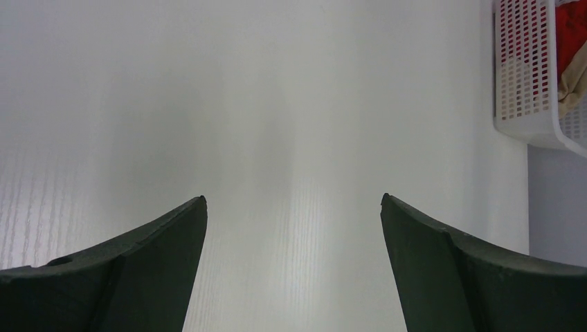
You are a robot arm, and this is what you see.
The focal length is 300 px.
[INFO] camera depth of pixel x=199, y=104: 0.267 meters
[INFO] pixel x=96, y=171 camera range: 0.222 meters
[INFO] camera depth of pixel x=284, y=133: 0.314 meters
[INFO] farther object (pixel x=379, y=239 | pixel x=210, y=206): pixel x=379, y=239
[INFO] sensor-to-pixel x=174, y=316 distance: 0.108 meters
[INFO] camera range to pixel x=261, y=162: 0.297 meters
